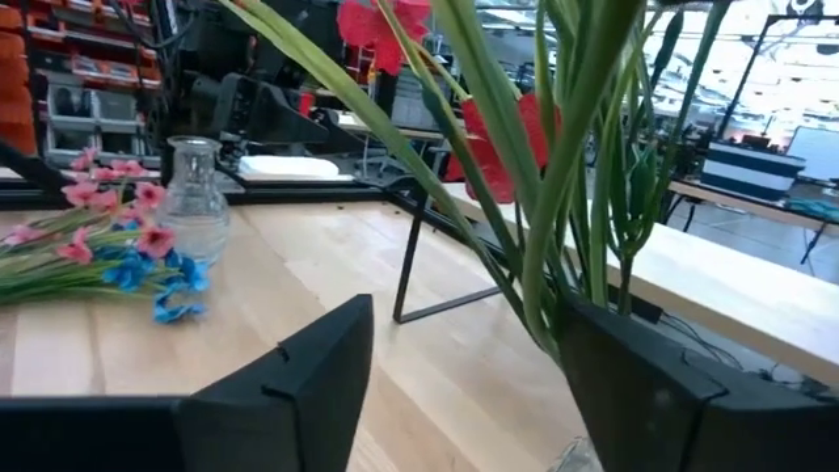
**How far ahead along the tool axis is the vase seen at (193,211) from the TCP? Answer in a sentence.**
Projected onto the approach axis, the distance from the fingertips to the vase seen at (193,211) comes to 32.7 centimetres.

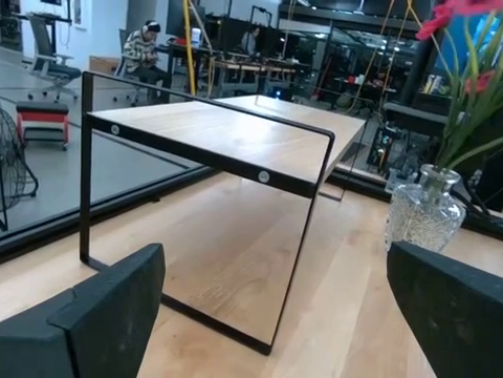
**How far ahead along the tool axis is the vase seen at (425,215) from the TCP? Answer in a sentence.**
Projected onto the approach axis, the distance from the fingertips to the vase seen at (425,215) comes to 26.8 centimetres.

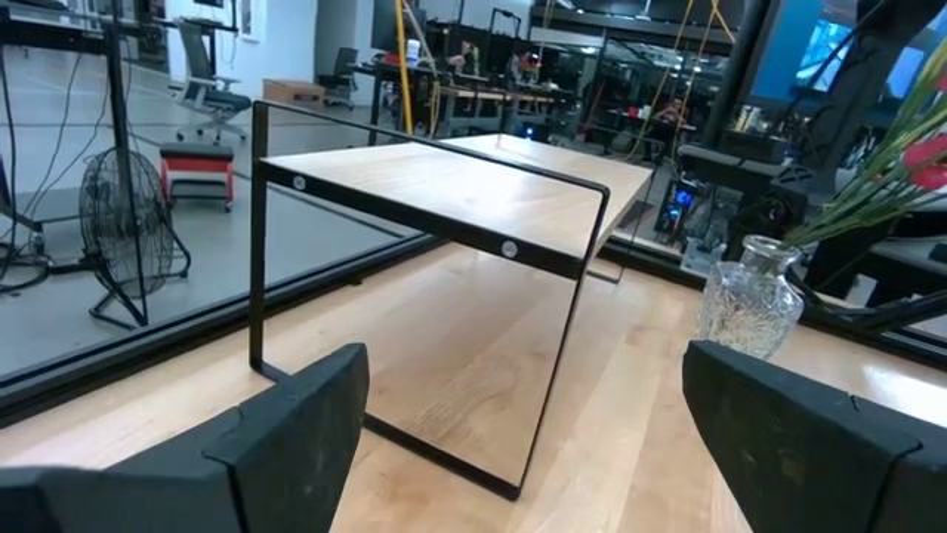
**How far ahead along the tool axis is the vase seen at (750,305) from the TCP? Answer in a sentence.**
Projected onto the approach axis, the distance from the fingertips to the vase seen at (750,305) comes to 25.0 centimetres.

